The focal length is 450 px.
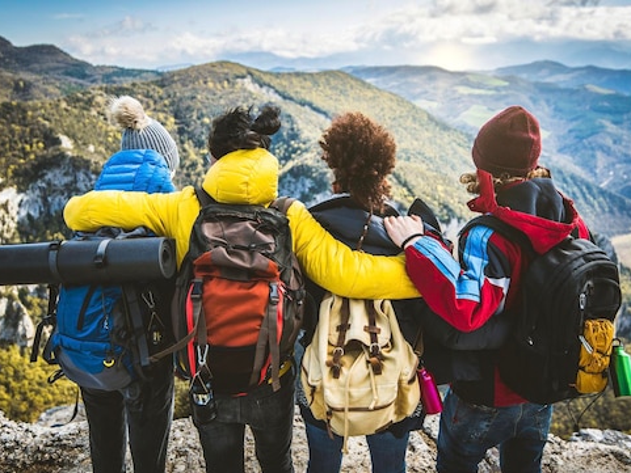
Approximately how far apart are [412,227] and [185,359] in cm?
131

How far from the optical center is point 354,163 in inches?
88.8

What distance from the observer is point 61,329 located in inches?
96.4

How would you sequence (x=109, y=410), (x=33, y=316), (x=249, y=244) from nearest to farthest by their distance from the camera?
(x=249, y=244)
(x=109, y=410)
(x=33, y=316)

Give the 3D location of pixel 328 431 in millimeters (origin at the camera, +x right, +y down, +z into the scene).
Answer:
(70, 1021, 2323)

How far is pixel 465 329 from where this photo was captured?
7.05ft

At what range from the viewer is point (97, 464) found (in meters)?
2.87

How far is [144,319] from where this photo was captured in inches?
97.4

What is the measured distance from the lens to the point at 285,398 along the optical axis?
2.43 metres

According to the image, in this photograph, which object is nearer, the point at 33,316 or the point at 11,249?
the point at 11,249

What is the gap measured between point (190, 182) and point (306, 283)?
7313 centimetres

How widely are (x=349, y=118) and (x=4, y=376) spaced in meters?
61.1

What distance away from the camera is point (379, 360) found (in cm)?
218

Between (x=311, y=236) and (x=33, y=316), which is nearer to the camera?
(x=311, y=236)

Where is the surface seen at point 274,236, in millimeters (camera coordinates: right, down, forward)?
(-199, 0, 2195)

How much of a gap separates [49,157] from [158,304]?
79.3 m

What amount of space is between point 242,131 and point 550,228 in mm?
1592

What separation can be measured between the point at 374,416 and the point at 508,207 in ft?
4.12

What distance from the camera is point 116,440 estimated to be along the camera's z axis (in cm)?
286

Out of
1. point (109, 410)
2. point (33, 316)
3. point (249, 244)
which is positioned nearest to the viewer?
point (249, 244)

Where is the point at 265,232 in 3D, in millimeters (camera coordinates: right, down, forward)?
(-244, -19, 2192)

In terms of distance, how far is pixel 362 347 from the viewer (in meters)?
2.21
